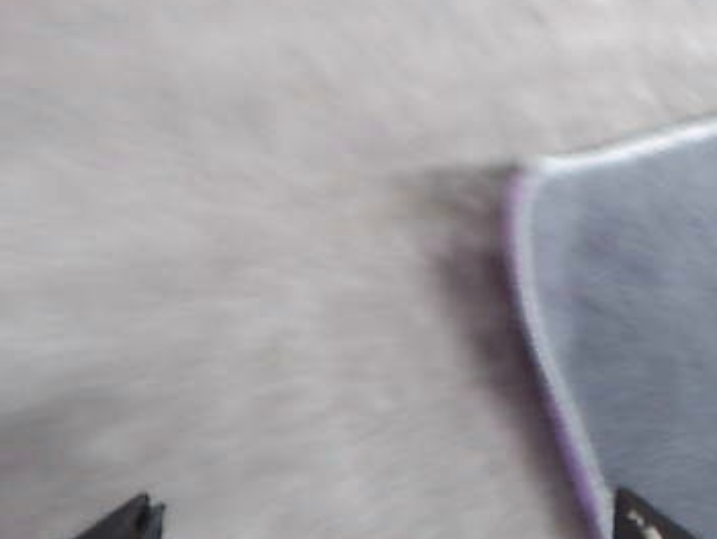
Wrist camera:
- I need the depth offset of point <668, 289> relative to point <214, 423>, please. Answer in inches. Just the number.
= 3.5
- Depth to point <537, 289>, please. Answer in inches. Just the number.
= 12.2
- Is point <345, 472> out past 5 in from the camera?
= Yes
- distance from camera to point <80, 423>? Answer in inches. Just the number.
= 9.1
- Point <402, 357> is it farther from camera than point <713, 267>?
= No
